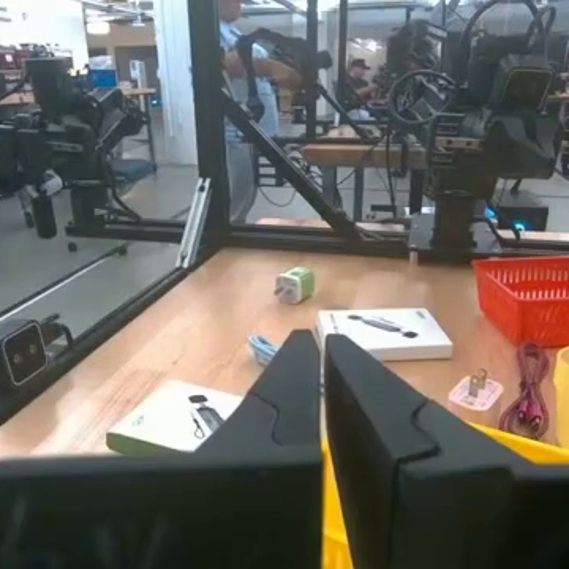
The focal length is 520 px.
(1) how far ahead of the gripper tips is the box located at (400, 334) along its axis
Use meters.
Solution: 0.353 meters
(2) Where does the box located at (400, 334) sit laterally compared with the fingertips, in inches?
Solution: 4.0 inches to the right
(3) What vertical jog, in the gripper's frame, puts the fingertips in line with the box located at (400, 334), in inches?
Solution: 6.5 inches down
